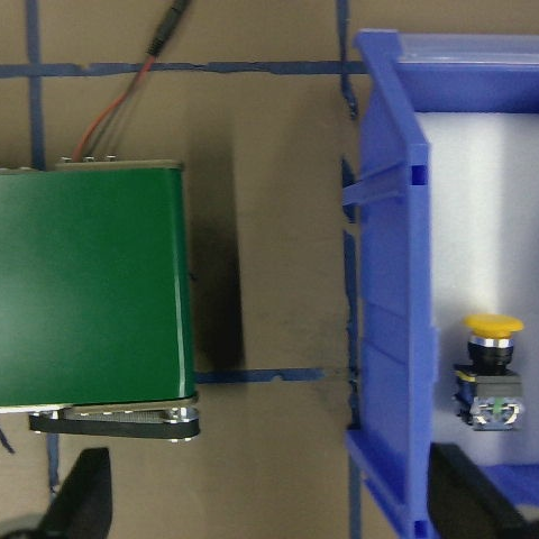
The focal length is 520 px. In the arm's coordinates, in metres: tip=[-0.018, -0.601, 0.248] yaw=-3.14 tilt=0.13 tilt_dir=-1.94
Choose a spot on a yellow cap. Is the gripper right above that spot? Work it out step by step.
Yellow cap: pixel (489, 326)
Where the gripper would land: (232, 349)
Offset right in the image: about 0.173 m
Offset up in the image: about 0.019 m
Image right, in the arm's axes = (cos(yaw), sin(yaw)) = (cos(-3.14), sin(-3.14)) = (-1.000, -0.002)
Image up, in the arm's axes = (-sin(yaw), cos(yaw)) = (0.002, -1.000)
Move = offset right * image right + offset up * image up = 0.173 * (-1.000, -0.002) + 0.019 * (0.002, -1.000) = (-0.173, -0.019) m
Target = tip + move = (-0.018, -0.601) + (-0.173, -0.019) = (-0.191, -0.620) m
Distance to move = sqrt((-0.173)^2 + (-0.019)^2) = 0.174 m
Lined up (within 0.02 m)? 0.174 >= 0.02, so no
